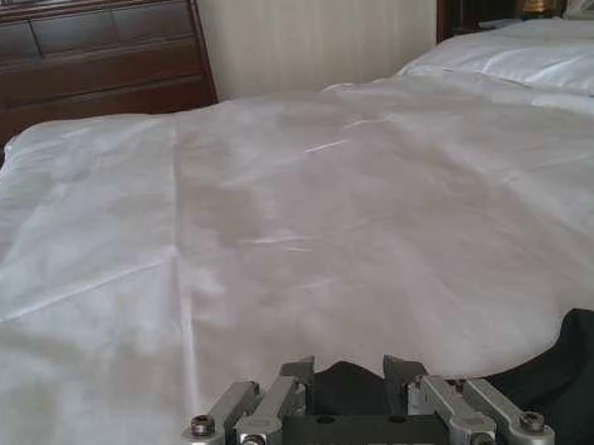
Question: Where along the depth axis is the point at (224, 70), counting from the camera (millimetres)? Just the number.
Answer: 3107

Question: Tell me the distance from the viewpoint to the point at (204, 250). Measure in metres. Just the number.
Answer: 0.508

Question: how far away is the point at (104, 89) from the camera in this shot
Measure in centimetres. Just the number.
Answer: 252.4

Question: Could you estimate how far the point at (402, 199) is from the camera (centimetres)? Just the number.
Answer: 57.6

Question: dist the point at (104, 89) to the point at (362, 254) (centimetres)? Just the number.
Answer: 238.1

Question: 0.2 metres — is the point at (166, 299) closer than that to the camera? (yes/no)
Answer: no

